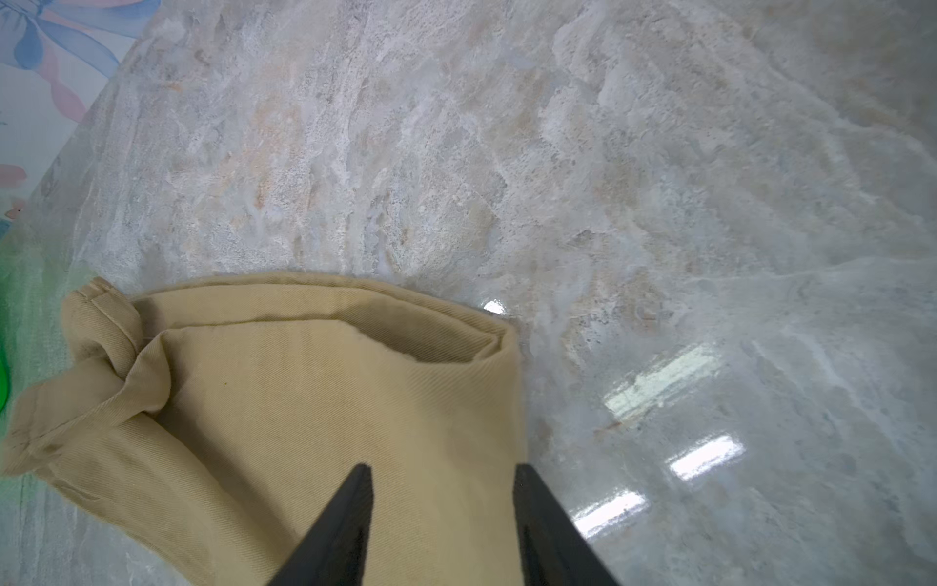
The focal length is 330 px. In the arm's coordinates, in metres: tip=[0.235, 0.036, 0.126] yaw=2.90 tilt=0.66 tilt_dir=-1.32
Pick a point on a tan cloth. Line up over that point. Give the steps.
Tan cloth: pixel (235, 385)
Where the gripper would land: (517, 402)
Offset right in the image ≈ -0.219 m
Offset up in the image ≈ -0.001 m
Image right, in the arm's axes = (cos(yaw), sin(yaw)) = (cos(2.90), sin(2.90)) = (-0.971, 0.239)
Image up, in the arm's axes = (-sin(yaw), cos(yaw)) = (-0.239, -0.971)
Move = offset right · image right + offset up · image up = -0.219 · (-0.971, 0.239) + (-0.001) · (-0.239, -0.971) = (0.213, -0.051) m
Target = tip + move = (0.235, 0.036) + (0.213, -0.051) = (0.448, -0.015) m
Length of the move = √(0.213² + (-0.051)²) = 0.219 m
Lined up before the move (within 0.02 m)? 0.219 ≥ 0.02, so no
